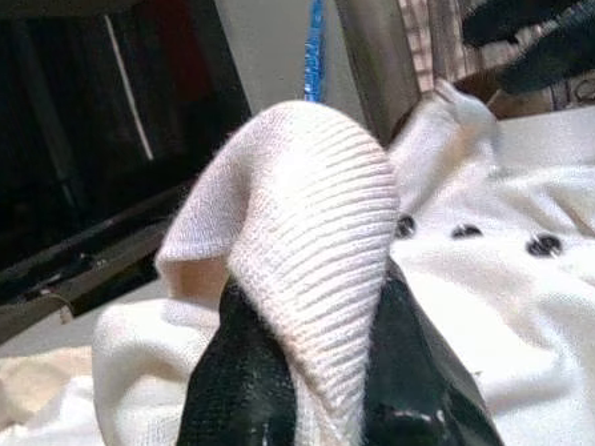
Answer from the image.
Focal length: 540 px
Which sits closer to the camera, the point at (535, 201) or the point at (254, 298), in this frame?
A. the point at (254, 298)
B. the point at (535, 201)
A
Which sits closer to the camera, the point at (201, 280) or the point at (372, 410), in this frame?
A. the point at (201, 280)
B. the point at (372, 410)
B
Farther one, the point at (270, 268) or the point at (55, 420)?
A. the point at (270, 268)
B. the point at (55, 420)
B
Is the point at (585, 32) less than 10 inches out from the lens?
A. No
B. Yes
B
